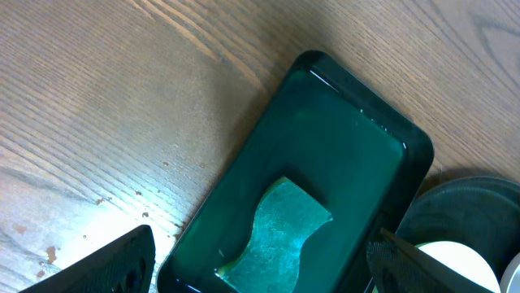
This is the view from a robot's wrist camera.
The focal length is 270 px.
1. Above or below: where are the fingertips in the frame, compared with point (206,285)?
Above
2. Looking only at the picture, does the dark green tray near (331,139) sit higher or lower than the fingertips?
Higher
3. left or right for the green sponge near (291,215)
right
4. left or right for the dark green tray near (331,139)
right
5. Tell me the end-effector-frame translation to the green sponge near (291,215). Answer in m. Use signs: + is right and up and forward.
0.029, -0.100, 0.131
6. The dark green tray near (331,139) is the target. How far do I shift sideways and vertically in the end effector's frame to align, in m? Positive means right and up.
0.079, -0.052
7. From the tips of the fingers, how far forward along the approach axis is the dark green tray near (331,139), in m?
0.202
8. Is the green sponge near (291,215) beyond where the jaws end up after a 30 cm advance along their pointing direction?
No
